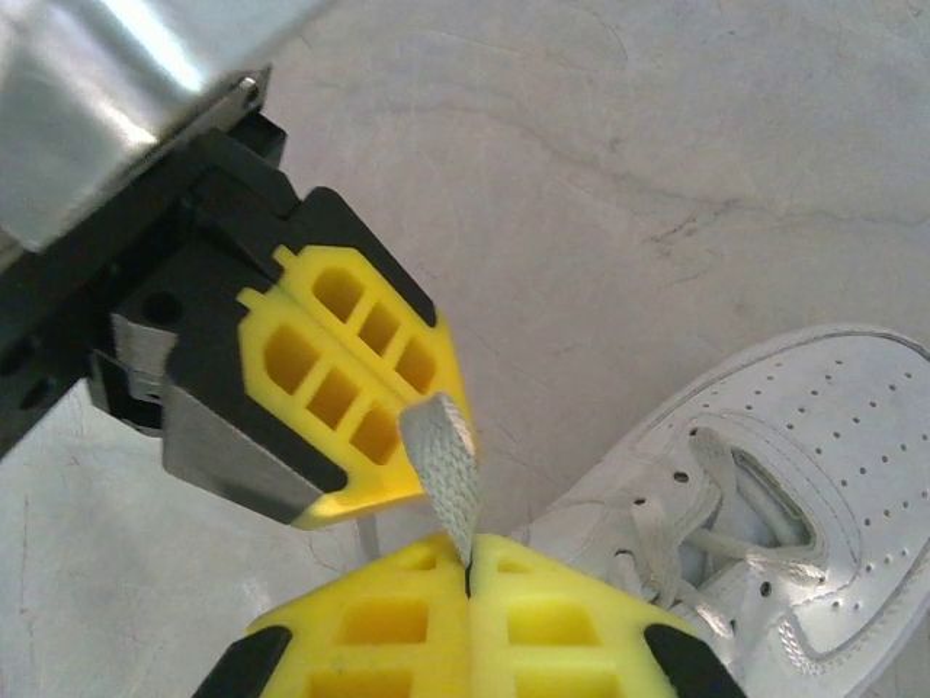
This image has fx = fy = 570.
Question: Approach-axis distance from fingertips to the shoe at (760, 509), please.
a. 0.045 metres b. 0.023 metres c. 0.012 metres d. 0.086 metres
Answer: a

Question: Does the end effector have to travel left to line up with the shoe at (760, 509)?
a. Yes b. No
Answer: b

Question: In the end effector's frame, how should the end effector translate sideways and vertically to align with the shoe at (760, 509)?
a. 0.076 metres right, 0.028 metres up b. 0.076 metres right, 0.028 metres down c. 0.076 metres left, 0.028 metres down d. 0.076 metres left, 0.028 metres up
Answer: b

